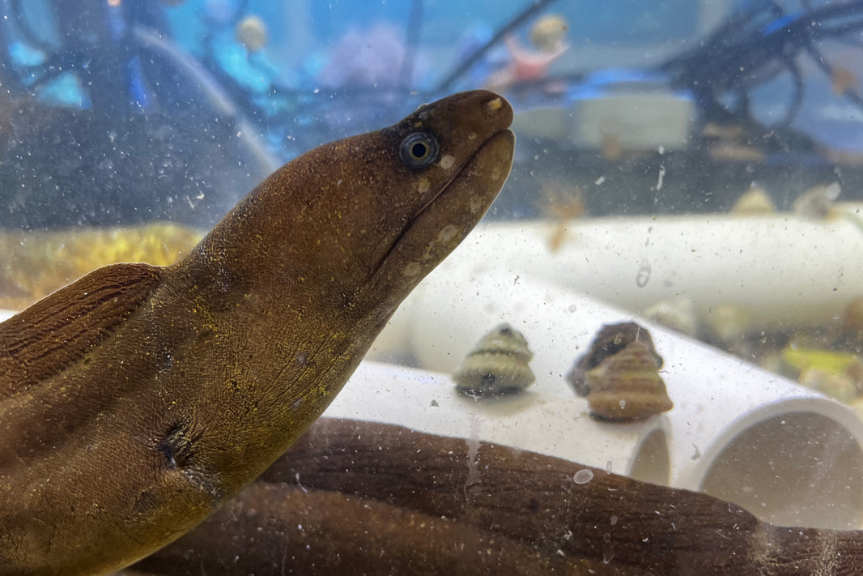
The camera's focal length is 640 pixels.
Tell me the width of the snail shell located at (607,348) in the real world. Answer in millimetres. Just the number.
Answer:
21
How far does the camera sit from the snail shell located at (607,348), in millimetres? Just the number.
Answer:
186
